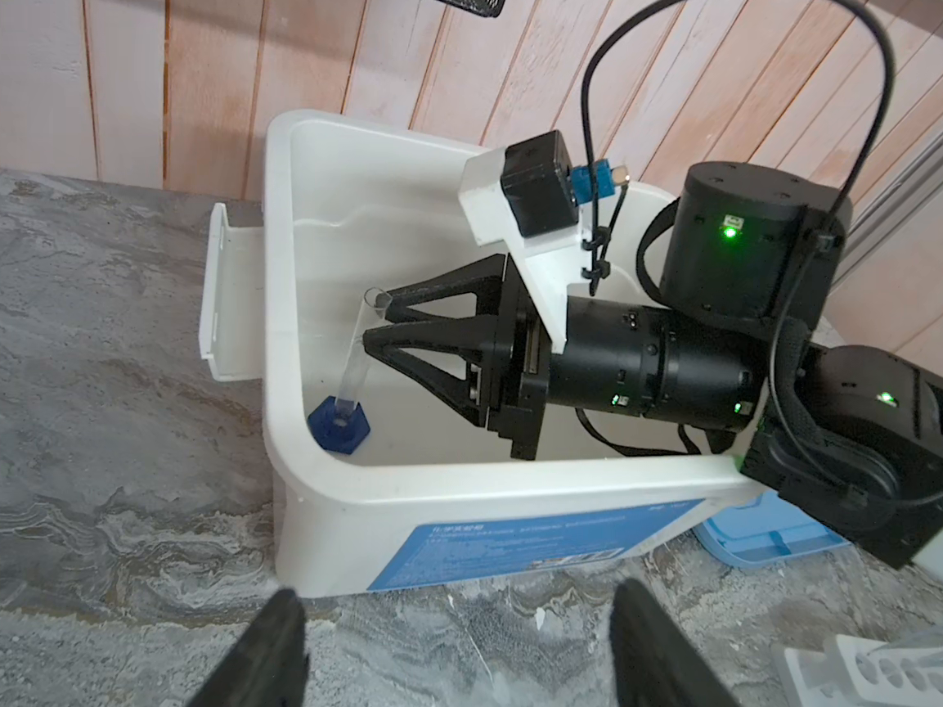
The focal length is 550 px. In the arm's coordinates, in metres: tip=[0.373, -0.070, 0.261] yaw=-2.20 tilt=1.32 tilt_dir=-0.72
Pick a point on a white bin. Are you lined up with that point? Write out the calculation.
White bin: at (507, 526)
Spot straight below the gripper: below the picture
Offset right in the picture ≈ 0.080 m
Offset up in the picture ≈ 0.098 m
Picture right, in the arm's axes = (cos(yaw), sin(yaw)) = (cos(-2.20), sin(-2.20)) = (-0.589, -0.808)
Picture up, in the arm's axes = (-sin(yaw), cos(yaw)) = (0.808, -0.589)
Move = offset right · picture right + offset up · picture up = 0.080 · (-0.589, -0.808) + 0.098 · (0.808, -0.589) = (0.032, -0.122) m
New position = tip + move = (0.373, -0.070) + (0.032, -0.122) = (0.405, -0.192) m
Length of the move = √(0.032² + (-0.122)²) = 0.126 m
Lined up (within 0.02 m)? 0.126 ≥ 0.02, so no
